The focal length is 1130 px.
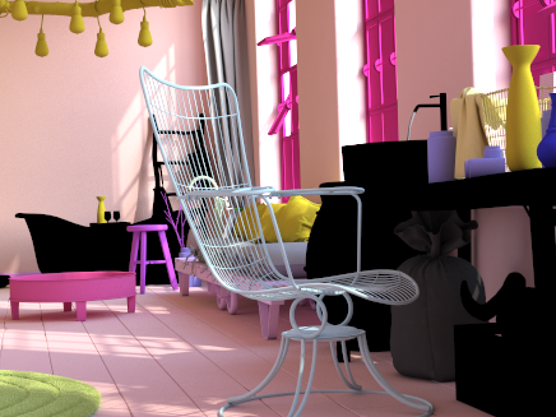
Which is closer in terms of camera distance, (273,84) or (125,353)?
(125,353)

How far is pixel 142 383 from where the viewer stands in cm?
478

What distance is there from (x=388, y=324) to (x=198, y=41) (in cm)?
732

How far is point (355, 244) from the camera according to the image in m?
5.42

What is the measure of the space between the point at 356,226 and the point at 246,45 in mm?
5324

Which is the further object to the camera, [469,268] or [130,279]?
[130,279]

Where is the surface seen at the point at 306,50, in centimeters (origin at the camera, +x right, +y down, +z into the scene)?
(21, -117, 833)

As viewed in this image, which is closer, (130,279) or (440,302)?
(440,302)

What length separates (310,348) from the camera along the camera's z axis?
5.75 m

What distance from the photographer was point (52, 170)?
11922mm

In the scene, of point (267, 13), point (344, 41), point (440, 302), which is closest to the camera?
point (440, 302)

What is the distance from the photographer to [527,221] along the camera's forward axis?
4.80 m

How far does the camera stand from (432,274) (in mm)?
4637

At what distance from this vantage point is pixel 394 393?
391 cm

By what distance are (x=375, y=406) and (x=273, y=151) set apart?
20.4ft

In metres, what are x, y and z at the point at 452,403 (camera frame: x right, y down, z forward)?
(0.63, 0.70, 4.09)

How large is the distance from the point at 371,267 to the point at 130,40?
732cm

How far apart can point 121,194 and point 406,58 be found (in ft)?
20.9

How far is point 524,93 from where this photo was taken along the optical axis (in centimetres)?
345

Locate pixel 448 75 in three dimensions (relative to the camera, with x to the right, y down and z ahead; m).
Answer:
(0.84, -0.66, 5.62)

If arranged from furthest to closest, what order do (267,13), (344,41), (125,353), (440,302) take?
(267,13)
(344,41)
(125,353)
(440,302)

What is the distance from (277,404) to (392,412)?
46cm

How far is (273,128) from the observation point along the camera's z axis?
9.99 m
